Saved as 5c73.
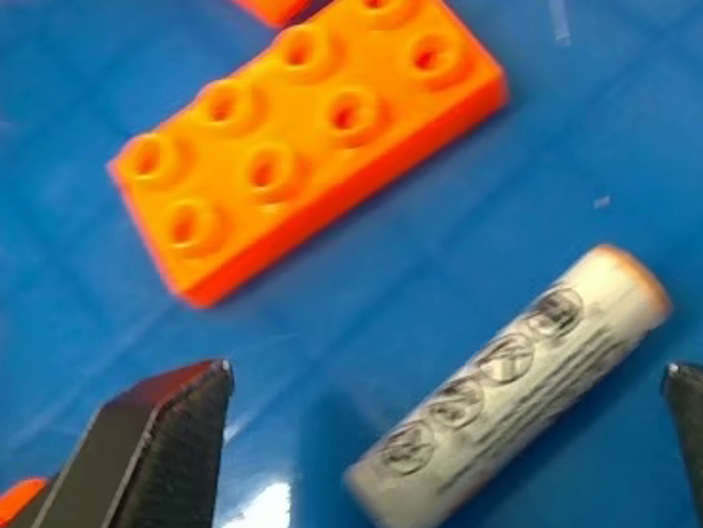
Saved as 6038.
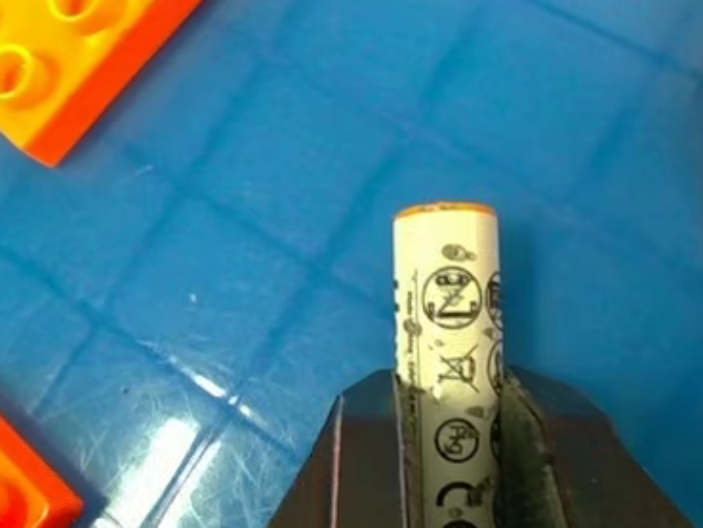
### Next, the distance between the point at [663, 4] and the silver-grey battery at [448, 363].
Around 69 millimeters.

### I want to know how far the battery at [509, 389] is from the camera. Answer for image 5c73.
About 104 millimeters.

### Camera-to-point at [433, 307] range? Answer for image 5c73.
The depth is 123 millimeters.

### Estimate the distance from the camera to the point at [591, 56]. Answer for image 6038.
119 millimeters.

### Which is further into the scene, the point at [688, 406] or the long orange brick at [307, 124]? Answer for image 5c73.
It's the long orange brick at [307, 124].

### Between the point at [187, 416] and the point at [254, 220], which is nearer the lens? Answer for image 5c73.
Going with the point at [187, 416].

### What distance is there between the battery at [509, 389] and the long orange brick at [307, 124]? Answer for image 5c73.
Estimated: 57 millimeters.

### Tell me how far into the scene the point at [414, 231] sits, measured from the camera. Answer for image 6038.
Approximately 96 millimeters.

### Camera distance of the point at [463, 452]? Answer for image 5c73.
The depth is 102 millimeters.

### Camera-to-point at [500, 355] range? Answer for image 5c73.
That's 106 millimeters.

